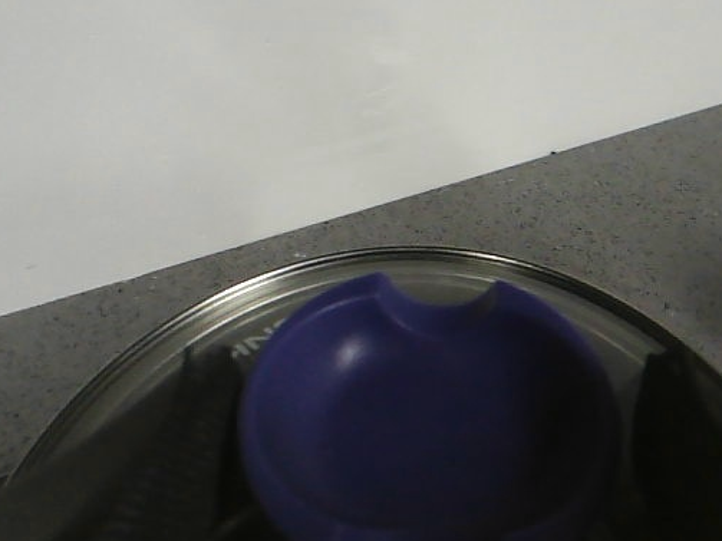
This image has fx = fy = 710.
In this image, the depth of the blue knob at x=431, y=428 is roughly 10.5 cm.
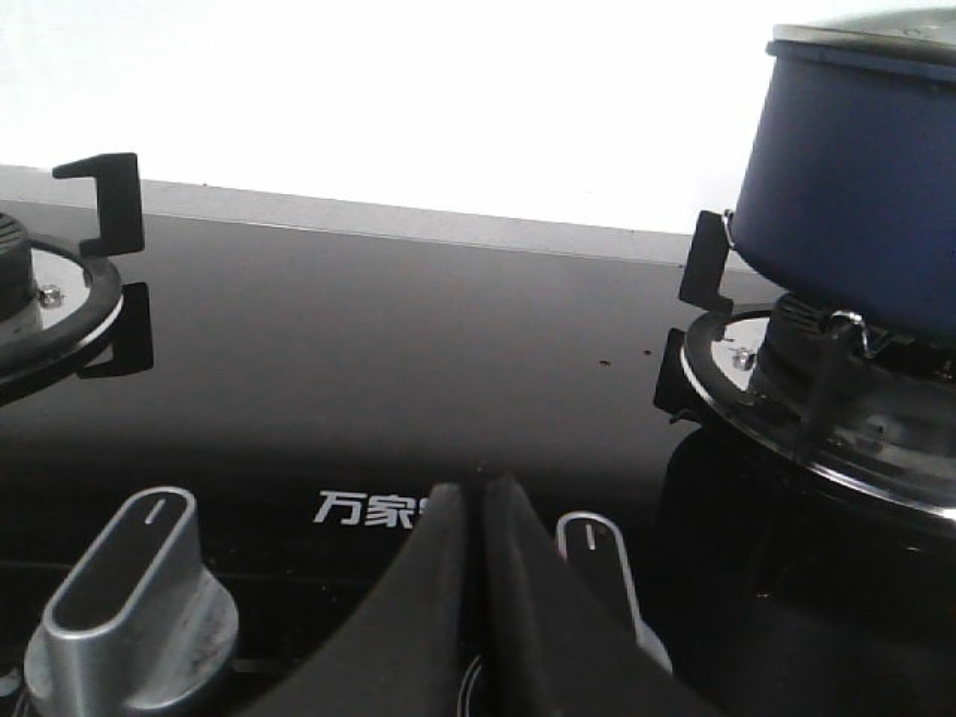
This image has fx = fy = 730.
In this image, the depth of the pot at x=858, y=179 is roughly 24.9 cm.
